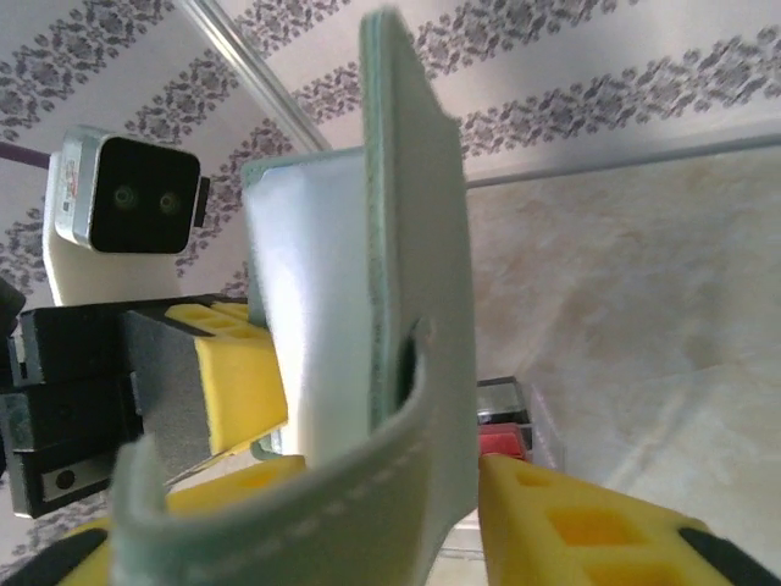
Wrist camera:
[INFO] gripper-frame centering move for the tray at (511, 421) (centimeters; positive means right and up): [9.6, -18.1]
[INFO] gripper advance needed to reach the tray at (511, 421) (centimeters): 23.0
